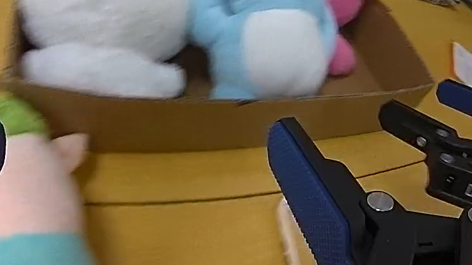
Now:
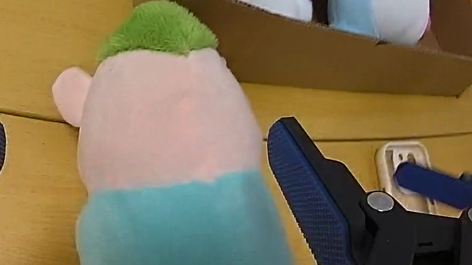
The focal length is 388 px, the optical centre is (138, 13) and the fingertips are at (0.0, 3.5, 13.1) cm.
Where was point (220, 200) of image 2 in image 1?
[8, 251]
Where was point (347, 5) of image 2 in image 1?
[222, 69]
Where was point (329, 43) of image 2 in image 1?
[181, 112]
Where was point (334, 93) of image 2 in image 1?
[212, 153]
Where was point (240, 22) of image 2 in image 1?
[74, 106]
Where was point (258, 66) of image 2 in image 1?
[109, 140]
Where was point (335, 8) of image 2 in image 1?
[214, 72]
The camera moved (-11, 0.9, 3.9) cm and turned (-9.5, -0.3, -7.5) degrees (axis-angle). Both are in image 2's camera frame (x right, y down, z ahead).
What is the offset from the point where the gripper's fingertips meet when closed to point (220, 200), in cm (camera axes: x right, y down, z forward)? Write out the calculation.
In image 1: (8, 251)
Lens distortion: too large to triangulate
Depth by eye ≈ 13.9 cm
Right of the camera ≈ 3.2 cm
Down from the camera ≈ 7.5 cm
From the fingertips = (right, down, depth) − fingertips = (3.2, 7.5, 13.9) − (0.0, 3.5, 13.1) = (3.2, 4.0, 0.8) cm
If I closed now, would that point be between the fingertips? no
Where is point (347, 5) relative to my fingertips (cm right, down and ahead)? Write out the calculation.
In image 1: (222, 69)
Lens distortion: too large to triangulate
Depth by eye ≈ 30.7 cm
Right of the camera ≈ 18.4 cm
Down from the camera ≈ -0.6 cm
From the fingertips = (right, down, depth) − fingertips = (18.4, -0.6, 30.7) − (0.0, 3.5, 13.1) = (18.4, -4.1, 17.6) cm
If I closed now, would that point be between the fingertips? no
